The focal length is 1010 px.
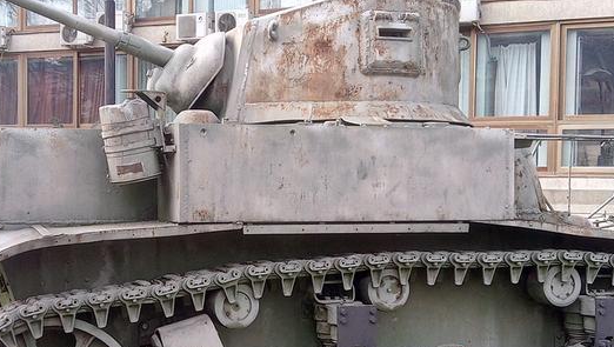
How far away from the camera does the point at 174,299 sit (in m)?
6.07

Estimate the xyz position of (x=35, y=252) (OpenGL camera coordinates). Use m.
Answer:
(-1.70, -0.49, -6.16)

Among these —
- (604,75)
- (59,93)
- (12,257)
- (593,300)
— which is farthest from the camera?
(59,93)

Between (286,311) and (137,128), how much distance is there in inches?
64.0

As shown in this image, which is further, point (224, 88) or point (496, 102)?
point (496, 102)

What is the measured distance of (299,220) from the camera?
6.25 metres

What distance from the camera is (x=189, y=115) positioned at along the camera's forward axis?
6.51 metres

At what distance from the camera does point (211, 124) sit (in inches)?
248

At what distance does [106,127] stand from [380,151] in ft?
5.70

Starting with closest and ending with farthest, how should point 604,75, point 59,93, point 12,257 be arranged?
point 12,257, point 604,75, point 59,93

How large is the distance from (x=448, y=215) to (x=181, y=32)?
11.5 meters

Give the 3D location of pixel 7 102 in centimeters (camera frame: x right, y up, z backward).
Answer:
(-597, 142, -1968)

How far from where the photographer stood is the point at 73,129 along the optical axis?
272 inches

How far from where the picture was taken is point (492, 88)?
16.9 meters

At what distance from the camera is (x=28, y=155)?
6.55 m

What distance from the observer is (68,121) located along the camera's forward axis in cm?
1951

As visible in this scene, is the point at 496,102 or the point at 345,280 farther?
the point at 496,102

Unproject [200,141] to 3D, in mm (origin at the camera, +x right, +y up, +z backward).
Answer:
(-645, 191, -6042)

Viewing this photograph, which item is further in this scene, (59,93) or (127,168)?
(59,93)

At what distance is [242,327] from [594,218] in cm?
938

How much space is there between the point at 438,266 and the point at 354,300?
0.58 meters

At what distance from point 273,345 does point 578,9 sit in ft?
35.7

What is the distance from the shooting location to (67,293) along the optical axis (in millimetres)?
5775
